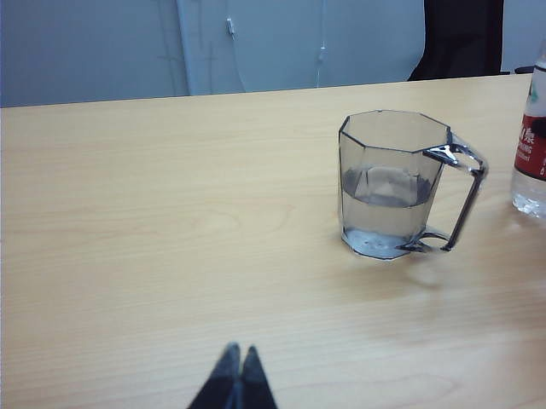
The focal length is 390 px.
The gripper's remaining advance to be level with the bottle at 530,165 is 26 cm.
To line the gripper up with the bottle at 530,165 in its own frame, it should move 23 cm right and 6 cm down.
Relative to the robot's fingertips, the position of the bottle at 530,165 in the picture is higher.
